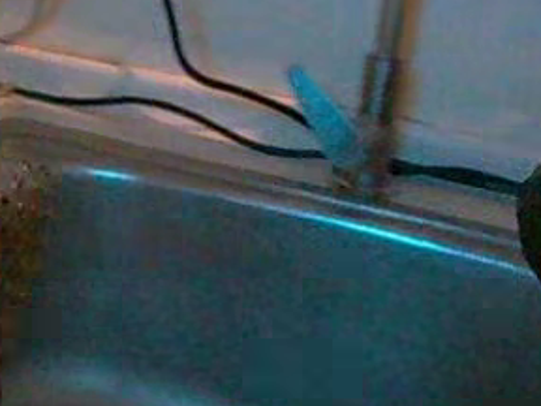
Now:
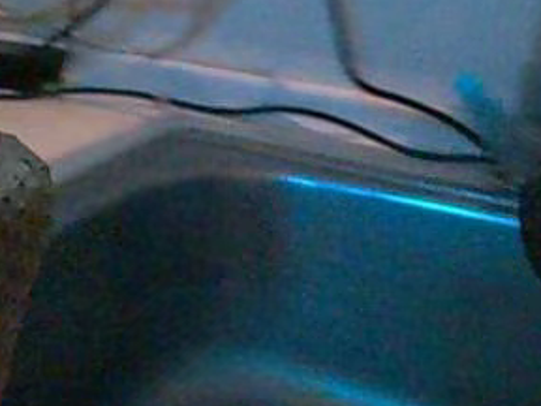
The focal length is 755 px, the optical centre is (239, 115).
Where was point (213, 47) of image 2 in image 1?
[58, 33]
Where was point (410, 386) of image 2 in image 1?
[243, 395]
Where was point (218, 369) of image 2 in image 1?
[42, 378]
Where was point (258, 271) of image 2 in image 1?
[84, 274]
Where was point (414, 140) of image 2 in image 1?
[257, 134]
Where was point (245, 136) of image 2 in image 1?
[82, 128]
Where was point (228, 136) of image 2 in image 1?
[62, 128]
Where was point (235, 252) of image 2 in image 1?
[58, 254]
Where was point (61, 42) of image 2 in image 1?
out of view
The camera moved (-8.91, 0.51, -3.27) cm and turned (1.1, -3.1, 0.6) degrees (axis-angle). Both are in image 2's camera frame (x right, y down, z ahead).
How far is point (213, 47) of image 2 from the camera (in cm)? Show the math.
Match in image 1: (58, 33)
Lens distortion: small
Corrected for the turn = (58, 33) rotated by (-1.1, 3.1, -0.6) degrees = (100, 50)
Parallax in x = 100 - 213 = -113 px
Pixels from centre = 100 - 239 = -139 px
Depth = (focal length · move right - pixels from centre · move ahead) / parallax = (755 · (-8.91) - (-139) · (-3.27)) / (-113) = (-6727.05 - 454.53) / (-113) = -7181.58 / (-113) = 63.6 cm
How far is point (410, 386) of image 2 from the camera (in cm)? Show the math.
Match in image 1: (243, 395)
Lens distortion: small
Corrected for the turn = (243, 395) rotated by (-1.1, 3.1, -0.6) degrees = (287, 412)
Parallax in x = 287 - 410 = -123 px
Pixels from centre = 287 - 239 = 48 px
Depth = (focal length · move right - pixels from centre · move ahead) / parallax = (755 · (-8.91) - 48 · (-3.27)) / (-123) = (-6727.05 - (-156.96)) / (-123) = -6570.09 / (-123) = 53.4 cm
